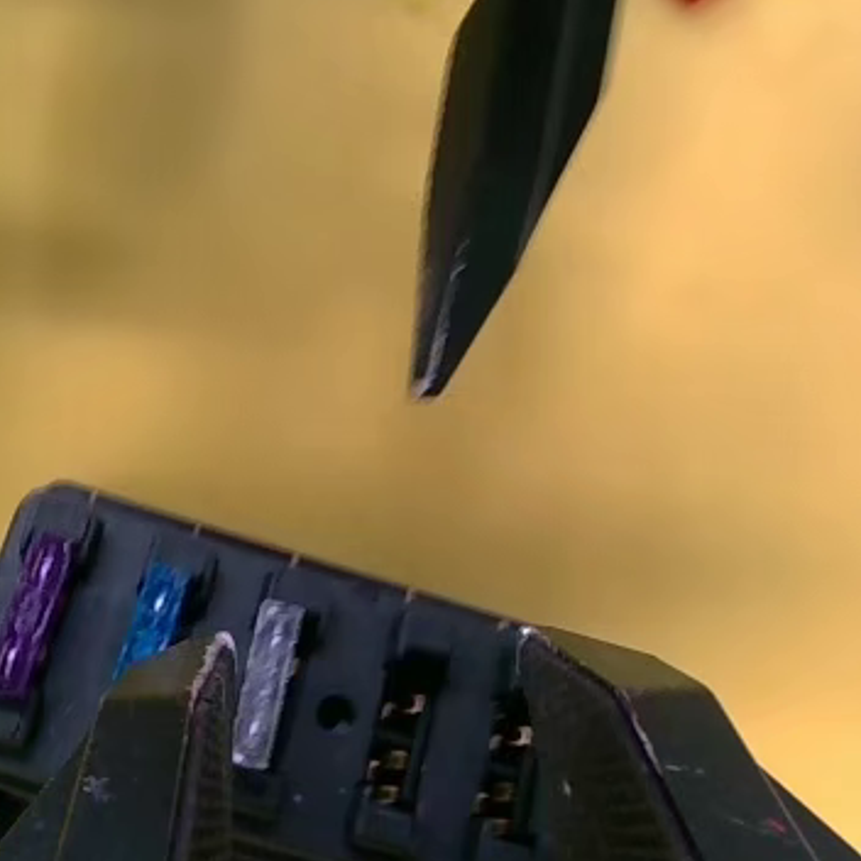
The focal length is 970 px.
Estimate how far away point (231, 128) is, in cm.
16.8
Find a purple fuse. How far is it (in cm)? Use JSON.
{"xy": [18, 654], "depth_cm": 12.5}
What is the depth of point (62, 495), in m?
0.134
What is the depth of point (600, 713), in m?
0.076
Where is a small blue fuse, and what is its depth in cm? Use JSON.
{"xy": [275, 642], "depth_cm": 13.1}
